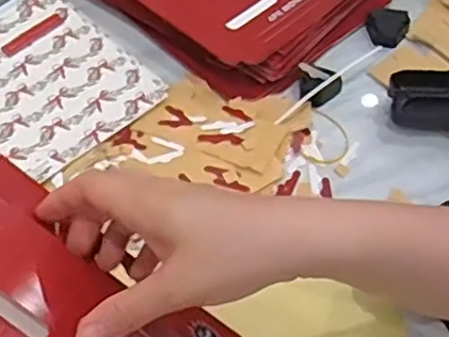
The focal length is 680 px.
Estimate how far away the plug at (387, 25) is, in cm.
62.6
